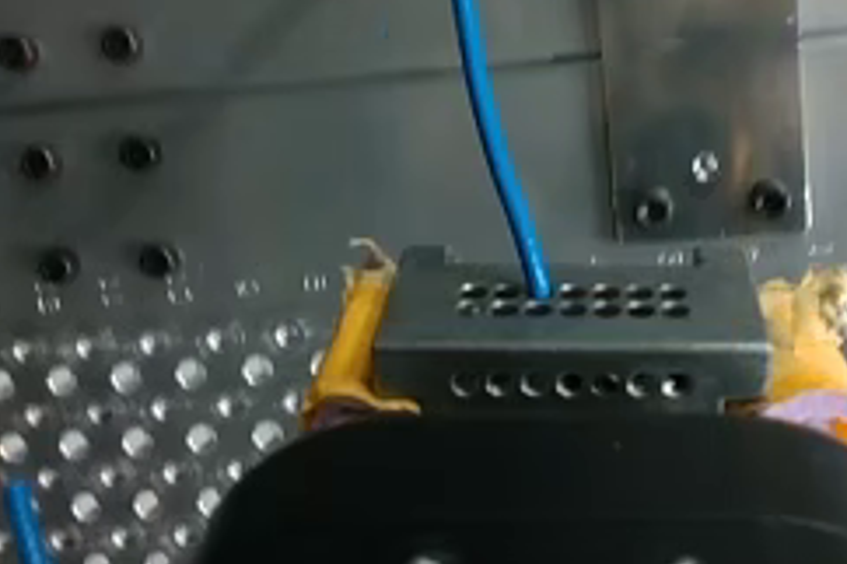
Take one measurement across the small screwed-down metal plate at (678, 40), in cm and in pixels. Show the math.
True size: about 5.2 cm
Opposite edges: (605, 45), (797, 34)
Size in the image = sqrt((797 - 605)^2 + (45 - 34)^2) = 192 px
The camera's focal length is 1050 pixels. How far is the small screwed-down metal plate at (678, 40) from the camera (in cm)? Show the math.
Depth = focal length * true size / size in the image = 1050 * 5.2 / 192 = 28.4 cm
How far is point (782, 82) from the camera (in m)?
0.288
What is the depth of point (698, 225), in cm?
29.3
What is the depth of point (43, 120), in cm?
29.9
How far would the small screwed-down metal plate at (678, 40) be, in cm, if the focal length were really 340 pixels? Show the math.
Depth = focal length * true size / size in the image = 340 * 5.2 / 192 = 9.2 cm
